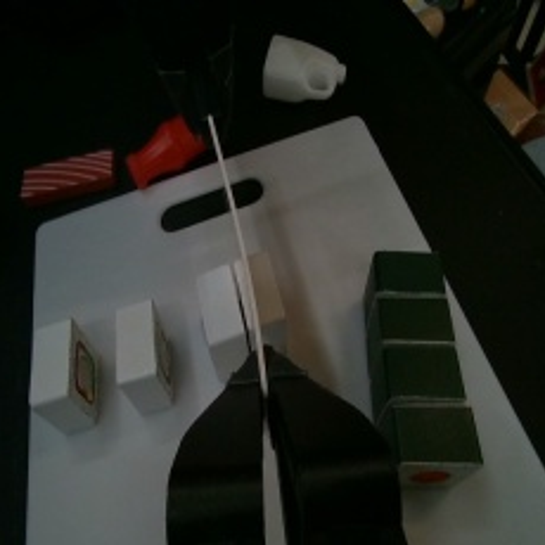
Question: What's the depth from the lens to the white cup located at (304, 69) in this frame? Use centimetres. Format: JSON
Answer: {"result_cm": 30.3}

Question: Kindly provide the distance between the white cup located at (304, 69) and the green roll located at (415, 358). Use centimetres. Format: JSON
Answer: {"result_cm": 20.9}

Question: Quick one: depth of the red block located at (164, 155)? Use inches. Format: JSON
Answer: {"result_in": 11.1}

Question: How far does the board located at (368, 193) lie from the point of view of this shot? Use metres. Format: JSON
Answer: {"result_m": 0.272}

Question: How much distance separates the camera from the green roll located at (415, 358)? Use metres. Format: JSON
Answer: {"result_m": 0.180}

